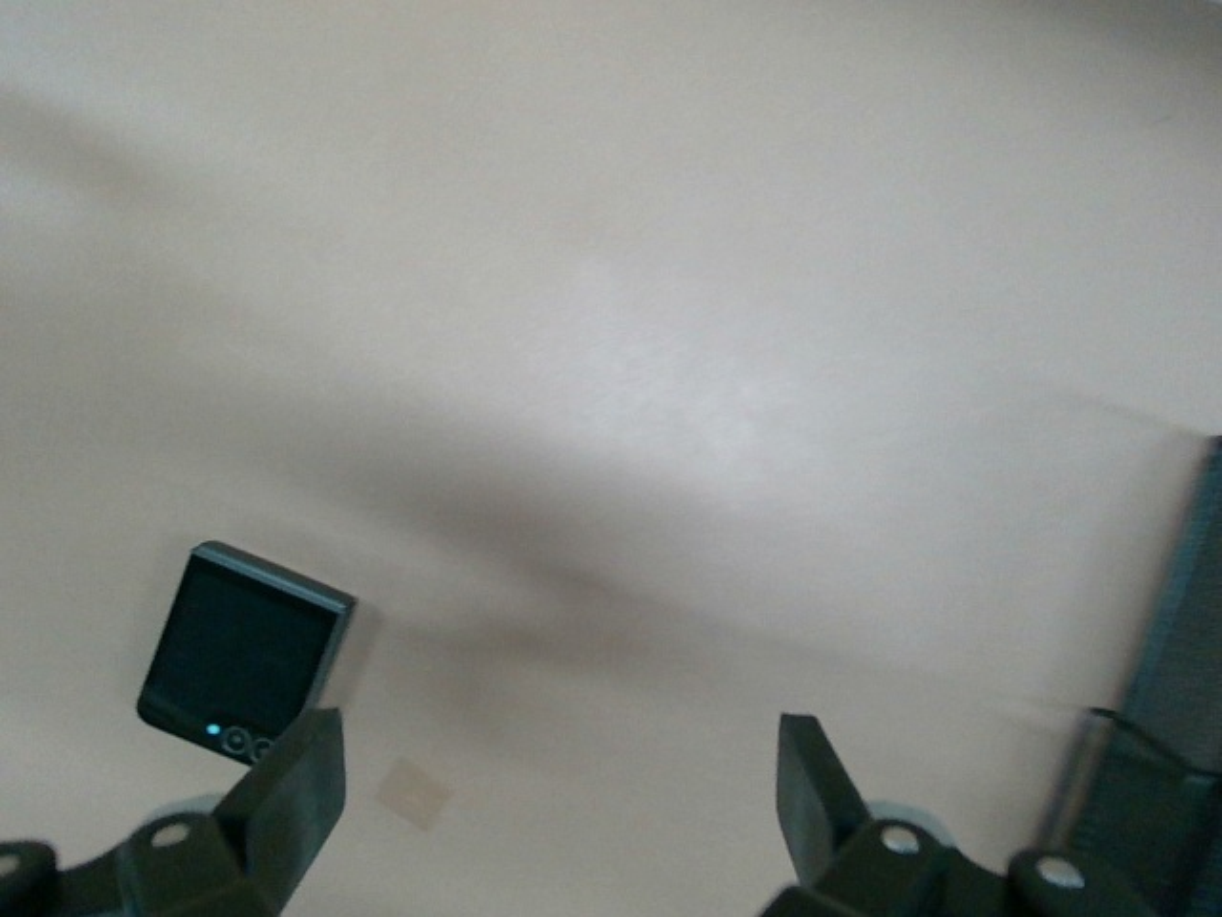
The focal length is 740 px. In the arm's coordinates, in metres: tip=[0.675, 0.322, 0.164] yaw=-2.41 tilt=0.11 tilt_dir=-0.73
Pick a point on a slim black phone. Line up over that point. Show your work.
Slim black phone: at (252, 635)
Spot straight below the gripper: (593, 591)
Offset right in the picture ≈ -0.151 m
Offset up in the picture ≈ -0.015 m
Picture right, in the arm's axes = (cos(yaw), sin(yaw)) = (cos(-2.41), sin(-2.41)) = (-0.744, -0.668)
Picture up, in the arm's axes = (-sin(yaw), cos(yaw)) = (0.668, -0.744)
Move = offset right * picture right + offset up * picture up = -0.151 * (-0.744, -0.668) + (-0.015) * (0.668, -0.744) = (0.102, 0.112) m
New position = tip + move = (0.675, 0.322) + (0.102, 0.112) = (0.777, 0.434) m
Length of the move = sqrt(0.102^2 + 0.112^2) = 0.151 m
Already lined up (within 0.02 m)? 0.151 >= 0.02, so no
